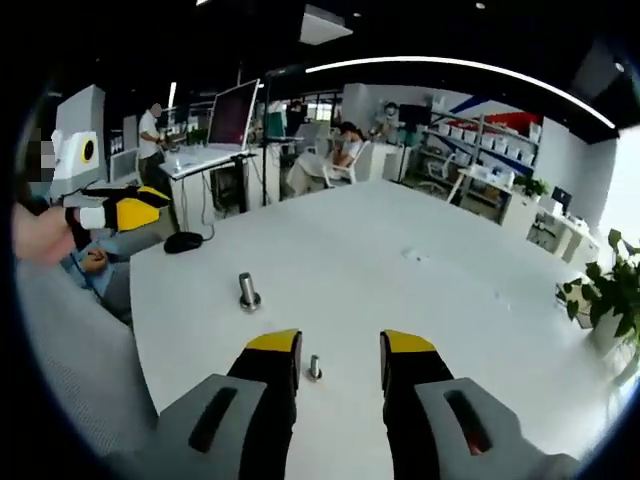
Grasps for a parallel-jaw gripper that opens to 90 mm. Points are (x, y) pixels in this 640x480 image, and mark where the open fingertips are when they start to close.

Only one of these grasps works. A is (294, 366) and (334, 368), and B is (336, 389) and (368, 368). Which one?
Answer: A

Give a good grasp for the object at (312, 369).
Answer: [[316, 353], [316, 382]]

